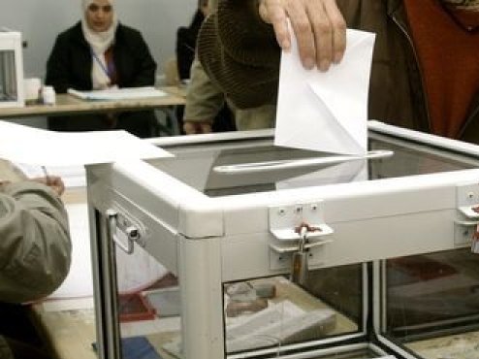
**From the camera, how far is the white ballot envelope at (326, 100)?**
180.7 cm

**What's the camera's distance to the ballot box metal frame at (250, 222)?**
156.9 cm

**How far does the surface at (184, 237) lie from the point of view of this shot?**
155.3 cm

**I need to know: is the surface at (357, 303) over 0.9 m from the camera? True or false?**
True

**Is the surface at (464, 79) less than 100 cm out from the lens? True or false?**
False

